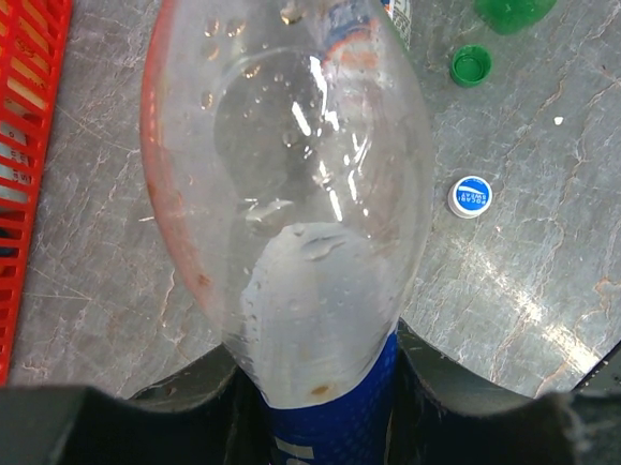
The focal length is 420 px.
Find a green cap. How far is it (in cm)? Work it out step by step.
Position in the image: (471, 63)
Opposite edges: (471, 45), (471, 87)
Size in pixels = 87 - 45 = 42 px
Physical size ~ 3.4 cm
Distance from the camera = focal length * physical size / size in pixels = 420 * 3.4 / 42 = 34.0 cm
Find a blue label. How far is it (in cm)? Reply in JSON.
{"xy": [328, 449], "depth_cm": 8.7}
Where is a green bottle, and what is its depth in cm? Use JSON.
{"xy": [506, 16], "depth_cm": 31.3}
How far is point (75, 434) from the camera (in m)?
0.035
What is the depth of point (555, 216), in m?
0.323
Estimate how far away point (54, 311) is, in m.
0.338
